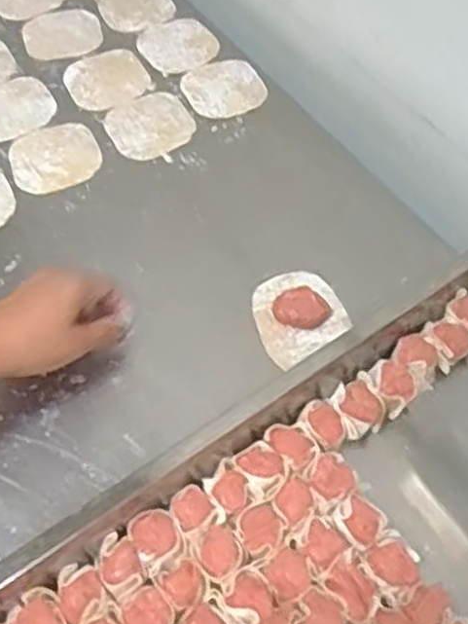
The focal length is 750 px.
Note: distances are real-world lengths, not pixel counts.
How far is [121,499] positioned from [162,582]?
5.4 cm

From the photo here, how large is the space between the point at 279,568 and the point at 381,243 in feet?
0.944

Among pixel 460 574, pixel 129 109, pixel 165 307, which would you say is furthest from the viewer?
pixel 460 574

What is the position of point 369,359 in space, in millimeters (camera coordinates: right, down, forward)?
(99, 33, 577)

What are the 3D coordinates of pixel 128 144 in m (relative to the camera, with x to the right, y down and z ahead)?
(-0.098, -0.156, 0.686)

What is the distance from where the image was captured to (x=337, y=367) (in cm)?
56.5

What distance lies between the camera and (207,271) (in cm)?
63.1

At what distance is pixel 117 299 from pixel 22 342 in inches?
4.17

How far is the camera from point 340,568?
1.627 feet

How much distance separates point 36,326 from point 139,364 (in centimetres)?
11.1

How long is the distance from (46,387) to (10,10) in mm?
453

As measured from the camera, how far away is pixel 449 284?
0.598m

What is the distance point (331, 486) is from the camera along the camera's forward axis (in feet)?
1.684

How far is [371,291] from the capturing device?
0.636 meters

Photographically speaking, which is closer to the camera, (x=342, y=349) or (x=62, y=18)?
(x=342, y=349)

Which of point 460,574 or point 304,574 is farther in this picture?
point 460,574

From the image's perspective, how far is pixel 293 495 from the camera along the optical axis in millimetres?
514

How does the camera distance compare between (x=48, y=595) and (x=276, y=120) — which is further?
(x=276, y=120)

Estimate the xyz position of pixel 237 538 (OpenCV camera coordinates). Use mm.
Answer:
(1, 140, 500)

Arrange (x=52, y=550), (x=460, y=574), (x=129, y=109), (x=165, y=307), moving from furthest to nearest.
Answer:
(x=460, y=574), (x=129, y=109), (x=165, y=307), (x=52, y=550)

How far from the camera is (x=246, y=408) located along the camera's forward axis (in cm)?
52.1

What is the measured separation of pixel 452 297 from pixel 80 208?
0.314 meters

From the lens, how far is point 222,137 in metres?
0.706
